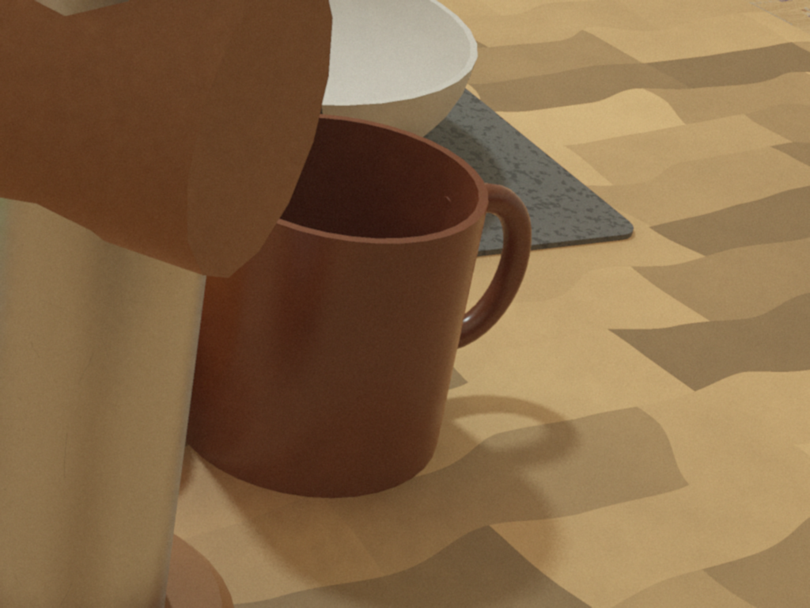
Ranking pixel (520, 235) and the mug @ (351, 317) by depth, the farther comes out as pixel (520, 235).
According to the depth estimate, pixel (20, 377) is 0.37 metres from the camera.
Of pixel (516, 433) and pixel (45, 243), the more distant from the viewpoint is pixel (516, 433).
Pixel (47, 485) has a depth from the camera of 0.38 metres.
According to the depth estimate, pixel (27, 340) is 0.37 metres from the camera.
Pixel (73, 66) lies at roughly 0.33 metres from the camera.
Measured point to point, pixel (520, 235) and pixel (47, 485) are 0.25 metres apart.
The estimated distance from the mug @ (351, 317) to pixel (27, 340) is 0.16 metres.
